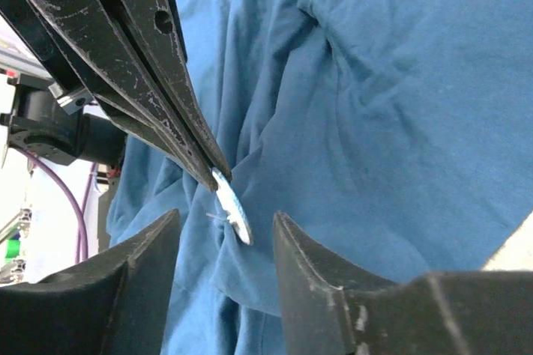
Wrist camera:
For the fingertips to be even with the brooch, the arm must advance 0.3 inches.
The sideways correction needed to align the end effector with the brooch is 0.2 inches right.
